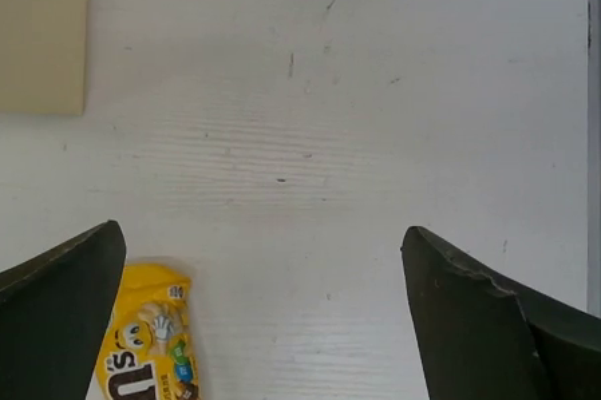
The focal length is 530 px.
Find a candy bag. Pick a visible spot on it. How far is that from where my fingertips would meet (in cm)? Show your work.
Where the fingertips would meet: pixel (261, 239), depth ≈ 14.9 cm
Candy bag: pixel (145, 365), depth ≈ 28.4 cm
Forward = object depth − fingertip depth = 28.4 − 14.9 = 13.5 cm
Right of the fingertips ≈ -6.9 cm
Down from the fingertips ≈ 8.4 cm
Total distance = √(forward² + right² + down²) = √(13.5² + (-6.9)² + 8.4²) = 17.3 cm
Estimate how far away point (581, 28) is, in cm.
32.6
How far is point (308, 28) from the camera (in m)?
0.314
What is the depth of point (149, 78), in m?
0.307
